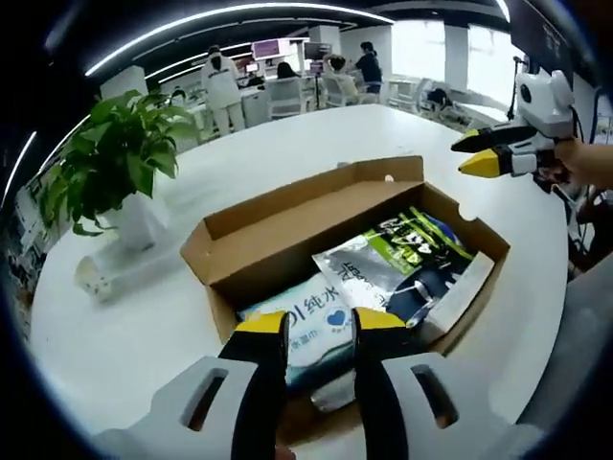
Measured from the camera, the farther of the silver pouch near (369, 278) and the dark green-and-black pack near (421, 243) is the dark green-and-black pack.
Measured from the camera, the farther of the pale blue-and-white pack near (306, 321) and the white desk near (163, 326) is the white desk.
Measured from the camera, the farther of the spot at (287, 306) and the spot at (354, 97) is the spot at (354, 97).
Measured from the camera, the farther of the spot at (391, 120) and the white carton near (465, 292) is the spot at (391, 120).
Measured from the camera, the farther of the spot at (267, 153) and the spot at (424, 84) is the spot at (424, 84).
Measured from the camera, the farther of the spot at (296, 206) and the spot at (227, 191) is the spot at (227, 191).
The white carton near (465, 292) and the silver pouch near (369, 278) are 10 cm apart.
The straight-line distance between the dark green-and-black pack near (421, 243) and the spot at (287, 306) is 16 cm.
